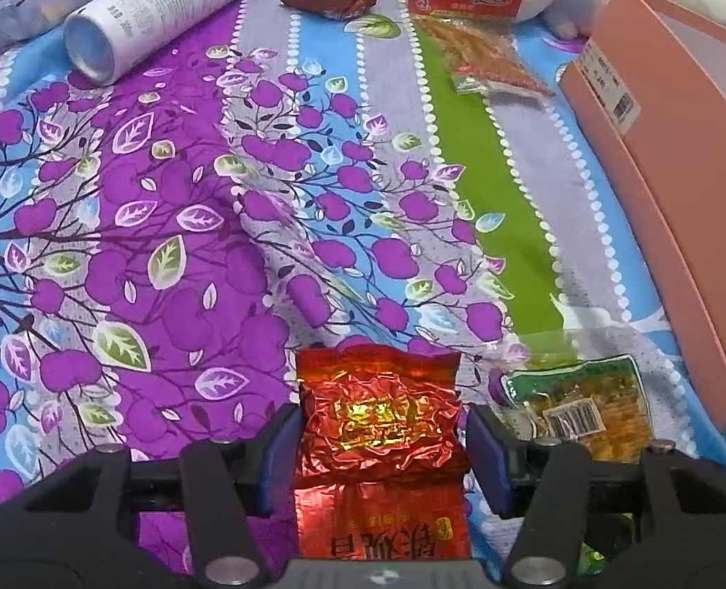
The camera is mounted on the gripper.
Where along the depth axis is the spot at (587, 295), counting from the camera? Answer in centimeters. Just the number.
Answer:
27.8
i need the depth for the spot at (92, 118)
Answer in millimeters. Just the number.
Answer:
268
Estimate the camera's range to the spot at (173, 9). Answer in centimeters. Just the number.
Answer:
30.1
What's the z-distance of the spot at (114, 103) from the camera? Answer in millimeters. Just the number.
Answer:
273
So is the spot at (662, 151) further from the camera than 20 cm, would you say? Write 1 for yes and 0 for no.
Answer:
1
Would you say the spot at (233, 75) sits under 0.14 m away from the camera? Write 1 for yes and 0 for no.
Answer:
0
